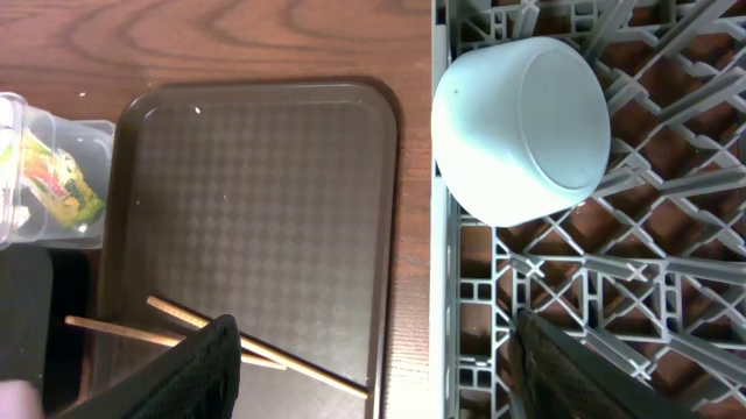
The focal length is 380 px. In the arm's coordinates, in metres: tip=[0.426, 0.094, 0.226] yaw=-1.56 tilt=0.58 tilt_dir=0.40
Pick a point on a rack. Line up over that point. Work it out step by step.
Rack: pixel (449, 304)
Where the gripper would land: (425, 289)
Gap right in the picture ~ 0.013 m
Gap up in the picture ~ -0.011 m
Picture right, in the arm's axes = (cos(yaw), sin(yaw)) = (cos(-1.56), sin(-1.56)) = (0.011, -1.000)
Picture up, in the arm's axes = (-sin(yaw), cos(yaw)) = (1.000, 0.011)
Move = gap right * picture right + gap up * picture up = 0.013 * (0.011, -1.000) + (-0.011) * (1.000, 0.011) = (-0.011, -0.013) m
New position = tip + move = (0.426, 0.094) + (-0.011, -0.013) = (0.415, 0.081) m
Length of the move = sqrt((-0.011)**2 + (-0.013)**2) = 0.017 m
Lined up before the move (within 0.02 m)? 0.017 < 0.02, so yes
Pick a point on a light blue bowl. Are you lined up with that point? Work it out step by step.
Light blue bowl: pixel (521, 128)
Where the gripper would land: (425, 289)
Gap right in the picture ~ 0.054 m
Gap up in the picture ~ 0.087 m
Picture right, in the arm's axes = (cos(yaw), sin(yaw)) = (cos(-1.56), sin(-1.56)) = (0.011, -1.000)
Picture up, in the arm's axes = (-sin(yaw), cos(yaw)) = (1.000, 0.011)
Move = gap right * picture right + gap up * picture up = 0.054 * (0.011, -1.000) + 0.087 * (1.000, 0.011) = (0.088, -0.053) m
New position = tip + move = (0.426, 0.094) + (0.088, -0.053) = (0.514, 0.041) m
Length of the move = sqrt(0.088**2 + (-0.053)**2) = 0.103 m
Lined up (within 0.02 m)? 0.103 >= 0.02, so no
